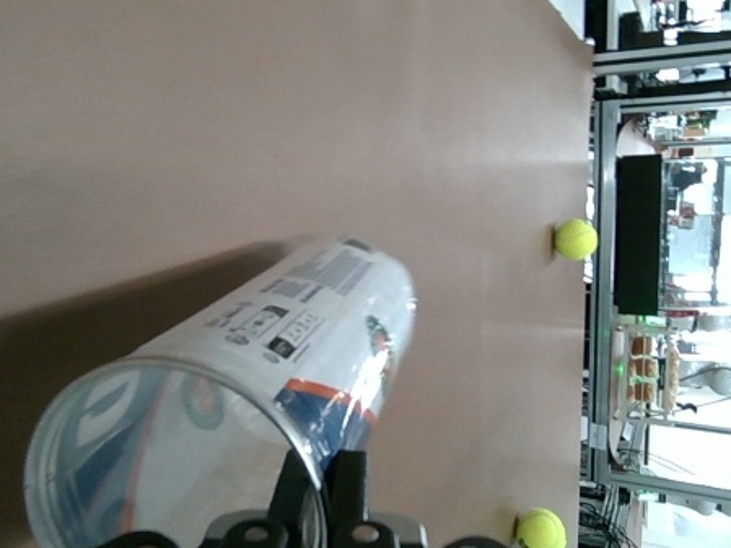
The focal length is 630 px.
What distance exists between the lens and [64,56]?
0.702 feet

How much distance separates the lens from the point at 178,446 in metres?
0.204

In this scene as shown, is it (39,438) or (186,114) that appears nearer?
(39,438)

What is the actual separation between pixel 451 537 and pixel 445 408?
13.8 cm

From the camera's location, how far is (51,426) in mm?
166

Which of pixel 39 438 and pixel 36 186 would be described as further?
pixel 36 186

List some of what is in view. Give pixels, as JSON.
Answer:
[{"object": "can", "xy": [231, 395]}]

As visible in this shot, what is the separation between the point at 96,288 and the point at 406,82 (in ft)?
1.031

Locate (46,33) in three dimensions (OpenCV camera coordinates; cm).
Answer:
(-10.6, -8.0, 20.8)

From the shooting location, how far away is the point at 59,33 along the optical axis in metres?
0.212

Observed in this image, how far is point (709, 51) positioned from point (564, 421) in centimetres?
85.5

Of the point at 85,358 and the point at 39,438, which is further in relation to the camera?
the point at 85,358

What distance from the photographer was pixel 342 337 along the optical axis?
18.4cm

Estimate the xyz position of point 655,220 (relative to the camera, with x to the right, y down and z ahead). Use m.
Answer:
(0.862, -0.160, 1.871)

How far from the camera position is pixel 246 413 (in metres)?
0.227

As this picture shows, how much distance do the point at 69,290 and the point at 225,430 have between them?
0.241 feet

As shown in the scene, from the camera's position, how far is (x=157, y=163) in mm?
253

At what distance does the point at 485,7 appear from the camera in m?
0.653
